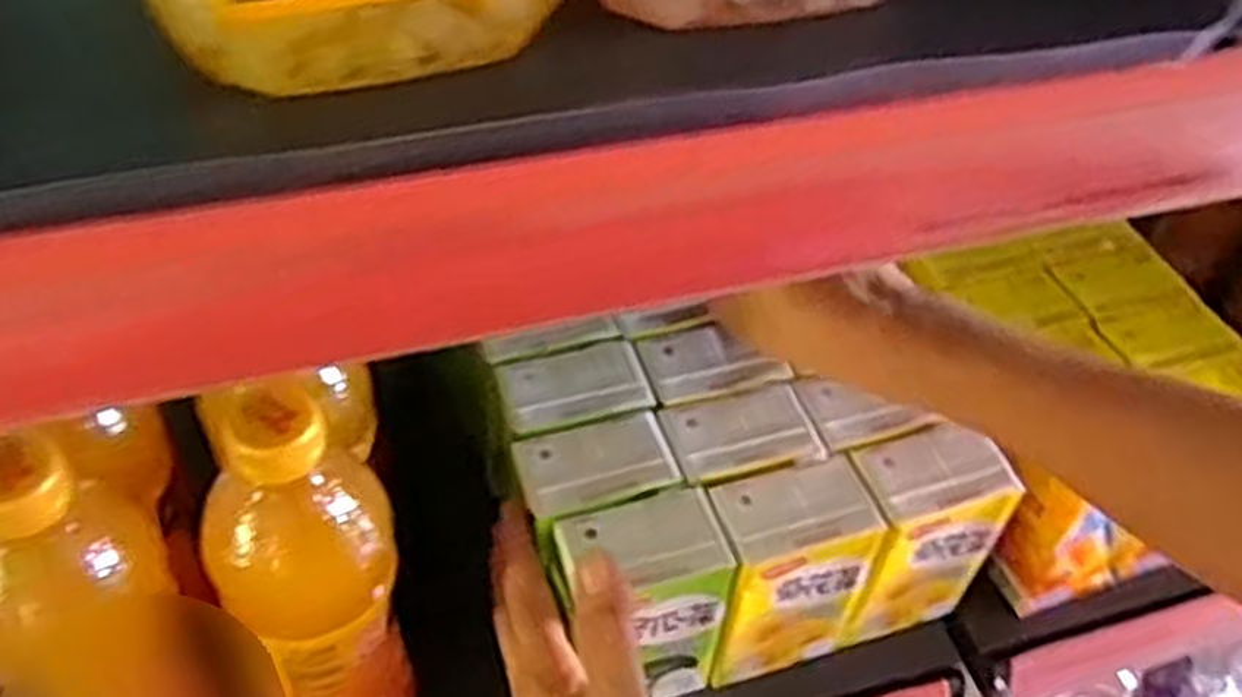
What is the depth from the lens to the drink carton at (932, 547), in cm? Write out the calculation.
Edges: (938, 424), (938, 618)
Real size parallel to the image plane ≈ 8.8 cm
Size in the image = 618 - 424 = 194 px
Focal length ≈ 1150 px
Distance from the camera = focal length * real size / size in the image = 1150 * 8.8 / 194 = 52.2 cm
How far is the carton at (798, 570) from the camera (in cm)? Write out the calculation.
Edges: (791, 467), (791, 665)
Real size parallel to the image plane ≈ 8.7 cm
Size in the image = 665 - 467 = 198 px
Distance from the camera = focal length * real size / size in the image = 1150 * 8.7 / 198 = 50.5 cm
